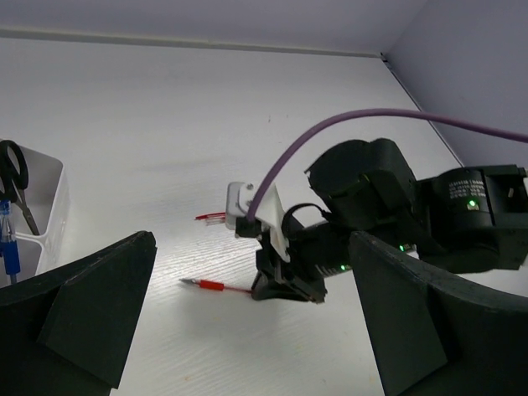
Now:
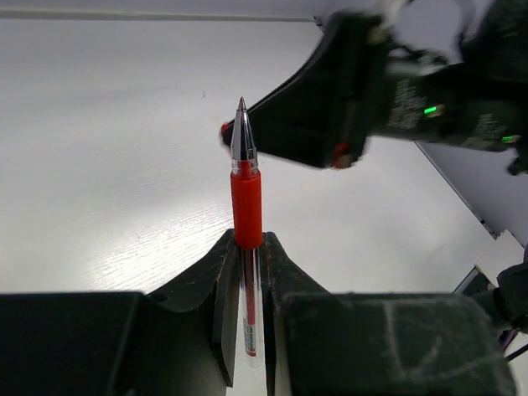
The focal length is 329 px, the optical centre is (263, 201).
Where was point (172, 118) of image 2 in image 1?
[239, 139]
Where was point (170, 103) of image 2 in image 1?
[239, 125]
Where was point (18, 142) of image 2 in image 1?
[109, 148]
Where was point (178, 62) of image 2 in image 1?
[249, 88]
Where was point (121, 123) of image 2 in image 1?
[195, 139]
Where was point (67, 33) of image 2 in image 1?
[159, 58]
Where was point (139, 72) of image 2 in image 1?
[215, 95]
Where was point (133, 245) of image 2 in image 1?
[192, 251]
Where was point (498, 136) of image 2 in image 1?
moved
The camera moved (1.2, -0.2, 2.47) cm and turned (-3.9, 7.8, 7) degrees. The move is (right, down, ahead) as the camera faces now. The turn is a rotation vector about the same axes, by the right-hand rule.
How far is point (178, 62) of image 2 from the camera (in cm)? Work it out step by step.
Same point in image 1: (249, 88)
Lens distortion: small
Without the rotation = (249, 88) rotated by (3.9, -7.8, -7) degrees = (187, 65)
Shift in x = 187 − 178 = 9 px, too small to triangulate
Depth ≈ 57.0 cm
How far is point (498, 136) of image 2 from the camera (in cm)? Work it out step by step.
Same point in image 1: it moved, so can't triangulate
Depth ≈ 21.4 cm
